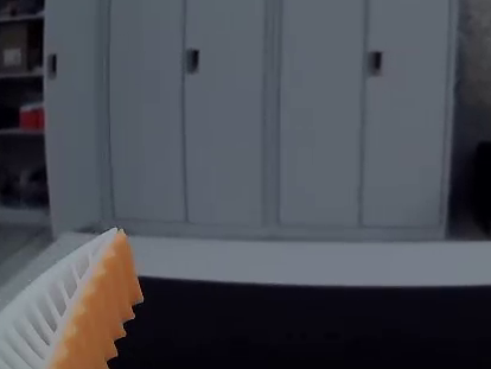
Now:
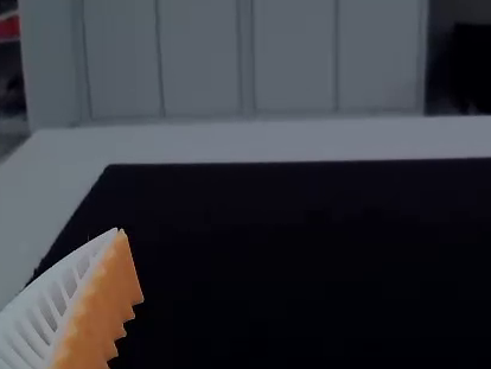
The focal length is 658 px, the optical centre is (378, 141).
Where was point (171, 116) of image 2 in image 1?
[194, 224]
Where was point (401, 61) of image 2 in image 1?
[425, 179]
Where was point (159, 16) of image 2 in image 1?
[185, 123]
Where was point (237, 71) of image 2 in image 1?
[262, 184]
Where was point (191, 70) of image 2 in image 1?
[216, 180]
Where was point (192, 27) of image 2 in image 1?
[218, 137]
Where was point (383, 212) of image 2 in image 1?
[404, 339]
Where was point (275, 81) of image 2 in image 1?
[299, 195]
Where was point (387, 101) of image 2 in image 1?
[410, 219]
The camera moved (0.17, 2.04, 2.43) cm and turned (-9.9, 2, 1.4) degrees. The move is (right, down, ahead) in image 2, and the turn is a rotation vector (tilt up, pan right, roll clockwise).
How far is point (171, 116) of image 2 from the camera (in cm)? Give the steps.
Match in image 1: (194, 224)
Lens distortion: too large to triangulate
Depth by eye ≈ 356.6 cm
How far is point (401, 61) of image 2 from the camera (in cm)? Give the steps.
Match in image 1: (425, 179)
Lens distortion: small
With the camera's turn undone = (425, 179) rotated by (9.9, -2, -1.4) degrees = (402, 64)
Disparity in y = 64 - 61 = 3 px, too small to triangulate
Depth by eye ≈ 360.5 cm
